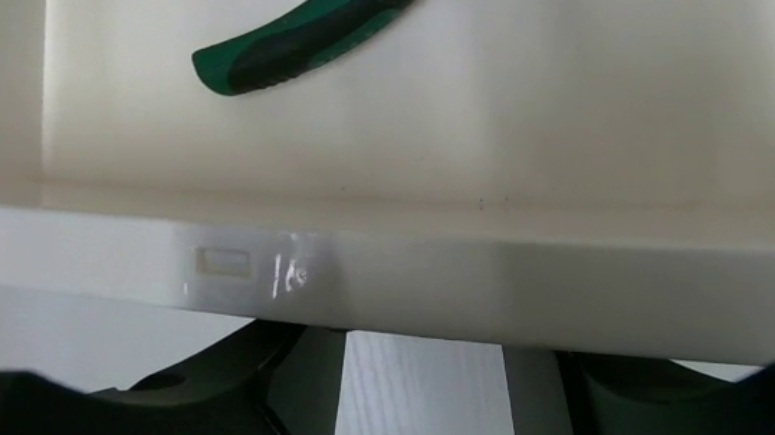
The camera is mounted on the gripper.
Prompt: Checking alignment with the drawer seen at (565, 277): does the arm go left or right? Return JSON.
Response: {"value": "right"}

